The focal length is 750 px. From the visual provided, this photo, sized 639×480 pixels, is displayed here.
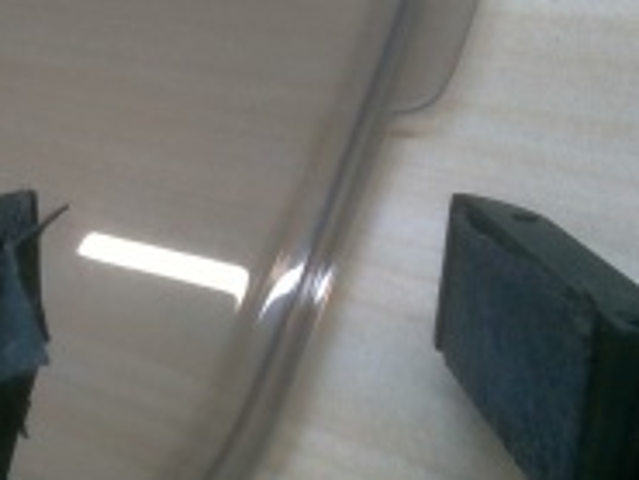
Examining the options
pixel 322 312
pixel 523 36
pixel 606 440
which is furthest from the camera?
pixel 523 36

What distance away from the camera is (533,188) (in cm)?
13.9

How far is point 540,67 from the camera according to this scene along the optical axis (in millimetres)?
148

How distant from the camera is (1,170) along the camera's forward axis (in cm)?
16.4

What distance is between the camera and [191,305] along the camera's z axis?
0.131 meters

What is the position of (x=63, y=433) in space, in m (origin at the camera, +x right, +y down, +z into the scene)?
(-0.044, 0.034, 0.126)

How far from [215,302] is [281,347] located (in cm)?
1.6

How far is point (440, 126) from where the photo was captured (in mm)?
147

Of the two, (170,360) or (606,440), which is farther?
(170,360)

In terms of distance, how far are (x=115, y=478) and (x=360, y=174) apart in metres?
0.065

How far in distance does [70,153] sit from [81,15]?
3.9cm

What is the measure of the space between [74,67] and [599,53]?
0.362 ft

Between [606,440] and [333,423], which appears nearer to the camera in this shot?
[606,440]

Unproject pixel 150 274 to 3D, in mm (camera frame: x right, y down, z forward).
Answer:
(-32, 7, 138)

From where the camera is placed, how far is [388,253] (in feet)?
0.411

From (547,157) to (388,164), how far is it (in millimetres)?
28

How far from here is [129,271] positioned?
0.141m

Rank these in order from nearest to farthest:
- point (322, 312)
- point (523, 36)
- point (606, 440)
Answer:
point (606, 440) → point (322, 312) → point (523, 36)

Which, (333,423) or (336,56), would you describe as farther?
(336,56)

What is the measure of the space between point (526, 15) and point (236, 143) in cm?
6.1

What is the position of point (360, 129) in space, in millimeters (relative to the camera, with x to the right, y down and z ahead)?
(7, -20, 140)

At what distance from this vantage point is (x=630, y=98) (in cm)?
14.1

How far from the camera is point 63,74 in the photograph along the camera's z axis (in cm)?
17.0
